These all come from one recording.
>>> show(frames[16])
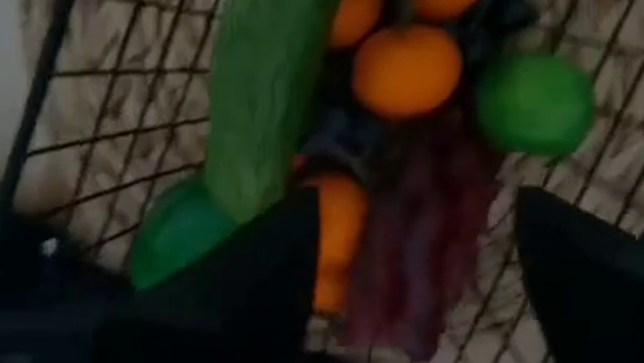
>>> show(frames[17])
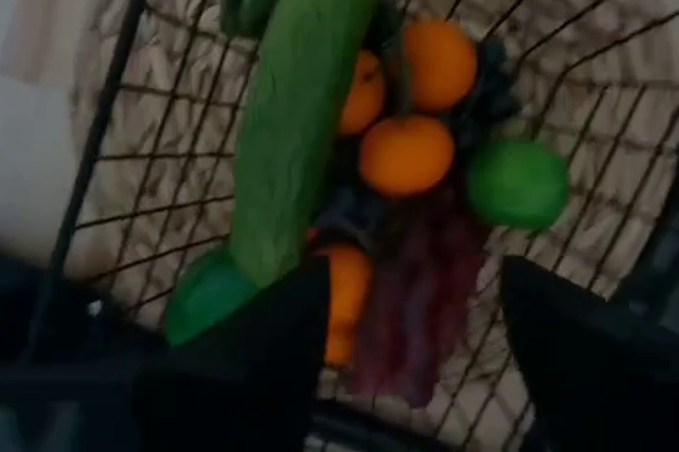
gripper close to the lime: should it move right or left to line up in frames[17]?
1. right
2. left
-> 1. right
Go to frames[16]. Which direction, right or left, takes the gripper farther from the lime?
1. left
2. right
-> 1. left
